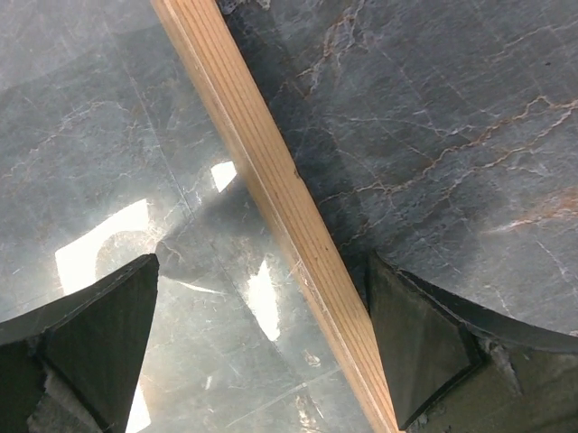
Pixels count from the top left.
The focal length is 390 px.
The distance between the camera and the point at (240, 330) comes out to 18.3 cm.
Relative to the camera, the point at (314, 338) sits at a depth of 17.5 cm.
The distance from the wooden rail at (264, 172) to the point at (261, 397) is 11.8 cm.
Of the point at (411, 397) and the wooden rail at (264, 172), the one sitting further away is the wooden rail at (264, 172).
